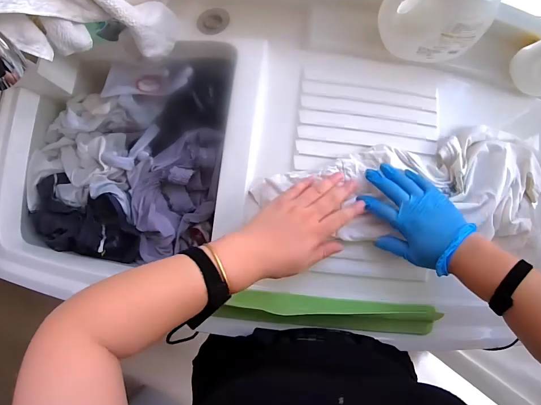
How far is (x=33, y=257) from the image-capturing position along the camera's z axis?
566 millimetres

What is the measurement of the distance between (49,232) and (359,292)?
1.938 feet

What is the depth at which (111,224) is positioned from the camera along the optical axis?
0.616m

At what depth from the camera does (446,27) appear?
0.405 metres

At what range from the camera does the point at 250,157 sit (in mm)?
535

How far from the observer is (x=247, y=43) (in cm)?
54.1

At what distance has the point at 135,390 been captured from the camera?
1218 millimetres

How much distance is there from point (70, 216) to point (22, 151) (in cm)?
18.7

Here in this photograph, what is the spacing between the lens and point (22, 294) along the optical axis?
4.848 ft

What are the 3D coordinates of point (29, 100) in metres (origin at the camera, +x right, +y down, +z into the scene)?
(-0.513, -0.217, 0.592)

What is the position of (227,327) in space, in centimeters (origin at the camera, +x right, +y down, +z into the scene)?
(-6.9, 20.1, 53.5)

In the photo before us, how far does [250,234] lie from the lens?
417mm

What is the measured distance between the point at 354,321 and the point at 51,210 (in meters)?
0.600

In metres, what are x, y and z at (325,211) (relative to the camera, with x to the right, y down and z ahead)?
(0.072, 0.012, 0.455)

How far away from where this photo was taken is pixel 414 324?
0.490 metres

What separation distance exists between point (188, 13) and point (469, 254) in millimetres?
606
